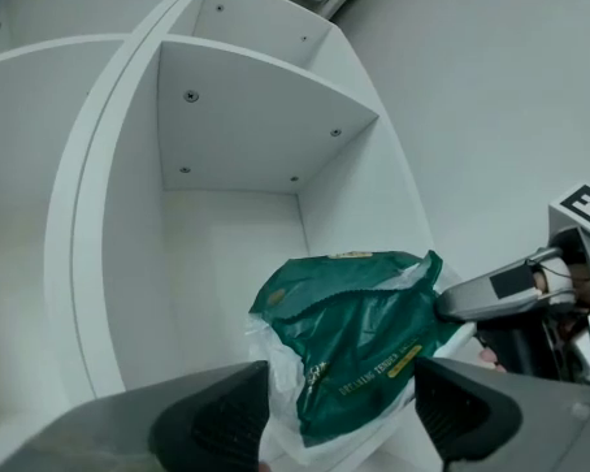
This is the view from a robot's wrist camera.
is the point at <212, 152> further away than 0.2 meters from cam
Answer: Yes
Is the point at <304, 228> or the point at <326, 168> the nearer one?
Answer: point at <326, 168>
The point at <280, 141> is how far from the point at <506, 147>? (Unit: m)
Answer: 0.379
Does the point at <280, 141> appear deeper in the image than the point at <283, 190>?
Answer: No
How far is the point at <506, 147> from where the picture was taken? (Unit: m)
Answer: 0.209
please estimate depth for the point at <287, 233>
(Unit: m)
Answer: 0.383
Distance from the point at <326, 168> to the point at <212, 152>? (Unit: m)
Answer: 0.180
